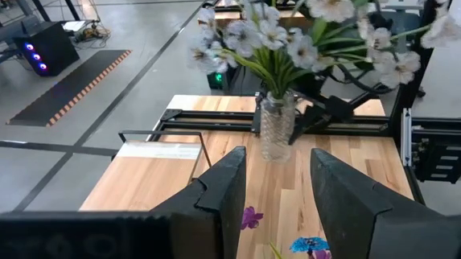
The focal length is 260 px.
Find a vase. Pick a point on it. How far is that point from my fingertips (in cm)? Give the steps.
Where the fingertips would meet: pixel (282, 161), depth ≈ 11.0 cm
Vase: pixel (277, 108), depth ≈ 39.2 cm
Ahead = object depth − fingertip depth = 39.2 − 11.0 = 28.2 cm
Right of the fingertips ≈ 1.8 cm
Down from the fingertips ≈ -3.0 cm
Straight-line distance = √(ahead² + right² + down²) = √(28.2² + 1.8² + (-3.0)²) = 28.4 cm
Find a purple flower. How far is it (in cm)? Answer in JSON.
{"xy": [250, 217], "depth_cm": 61.3}
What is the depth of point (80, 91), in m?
2.678
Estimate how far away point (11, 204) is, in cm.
169.3
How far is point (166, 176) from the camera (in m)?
0.541
